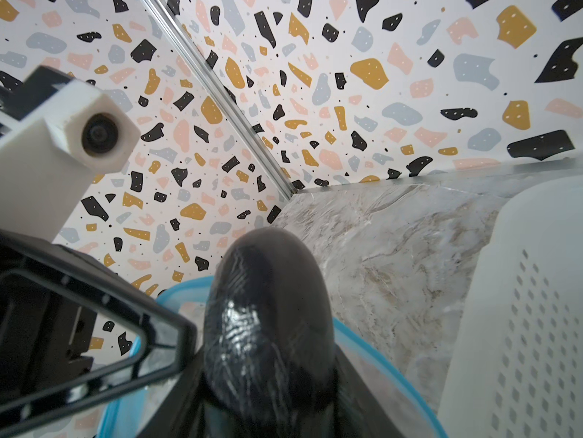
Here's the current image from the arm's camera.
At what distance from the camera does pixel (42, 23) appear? Roughly 0.437 meters
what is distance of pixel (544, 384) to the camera Roughly 0.165 meters
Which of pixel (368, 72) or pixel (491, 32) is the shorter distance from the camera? Pixel (491, 32)
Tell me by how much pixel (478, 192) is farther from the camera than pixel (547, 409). Roughly 0.195 meters
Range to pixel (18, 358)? Roughly 0.078 meters
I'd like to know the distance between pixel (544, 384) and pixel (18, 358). Roughly 0.269 meters
